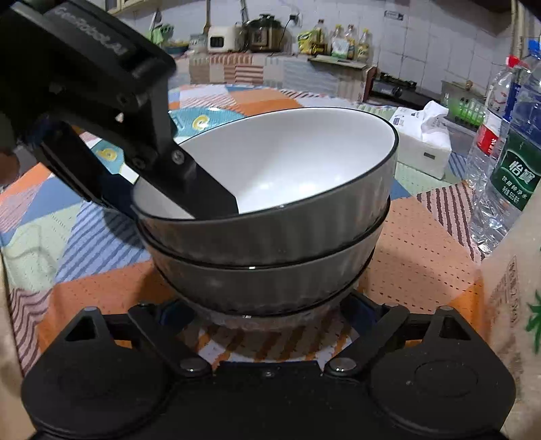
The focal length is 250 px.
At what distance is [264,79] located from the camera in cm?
120.7

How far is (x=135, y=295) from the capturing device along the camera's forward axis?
156mm

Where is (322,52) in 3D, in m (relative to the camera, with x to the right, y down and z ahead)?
(0.336, -1.121, 1.230)

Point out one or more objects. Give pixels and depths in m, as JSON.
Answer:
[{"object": "bowls", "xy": [248, 152], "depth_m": 0.140}]

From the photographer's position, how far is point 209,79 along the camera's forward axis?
1.329m

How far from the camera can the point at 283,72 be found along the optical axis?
1140 millimetres

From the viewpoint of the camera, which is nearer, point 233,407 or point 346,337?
point 233,407

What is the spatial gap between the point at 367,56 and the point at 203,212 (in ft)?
5.409

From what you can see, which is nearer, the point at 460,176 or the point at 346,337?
the point at 346,337

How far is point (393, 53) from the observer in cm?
110.5

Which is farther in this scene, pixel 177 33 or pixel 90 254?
pixel 177 33

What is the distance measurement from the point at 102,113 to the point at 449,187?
35.2cm

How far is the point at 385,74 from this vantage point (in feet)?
3.889

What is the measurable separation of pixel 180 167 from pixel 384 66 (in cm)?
169.3

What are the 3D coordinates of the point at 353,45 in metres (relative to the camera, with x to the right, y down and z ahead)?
(0.523, -1.153, 1.153)

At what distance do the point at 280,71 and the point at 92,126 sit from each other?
1369 mm

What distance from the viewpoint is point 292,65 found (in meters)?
1.093

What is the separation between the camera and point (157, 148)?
7.5cm
